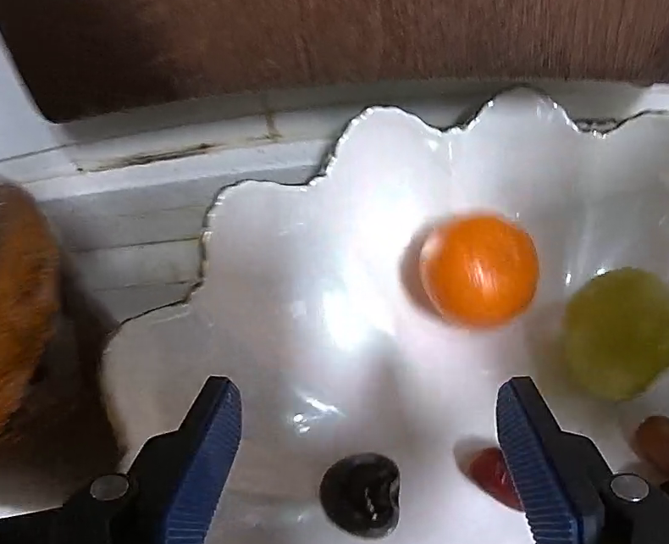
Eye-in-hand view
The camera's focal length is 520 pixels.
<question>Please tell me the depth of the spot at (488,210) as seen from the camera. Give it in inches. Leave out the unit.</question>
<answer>8.2</answer>
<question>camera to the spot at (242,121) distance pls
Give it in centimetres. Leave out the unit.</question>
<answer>22.1</answer>
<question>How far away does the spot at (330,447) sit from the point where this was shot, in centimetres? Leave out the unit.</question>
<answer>18.3</answer>
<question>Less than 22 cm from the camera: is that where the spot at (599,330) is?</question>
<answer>Yes</answer>
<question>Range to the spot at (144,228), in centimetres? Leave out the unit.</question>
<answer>25.2</answer>
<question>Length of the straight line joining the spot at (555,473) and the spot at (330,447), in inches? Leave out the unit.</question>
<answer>4.5</answer>
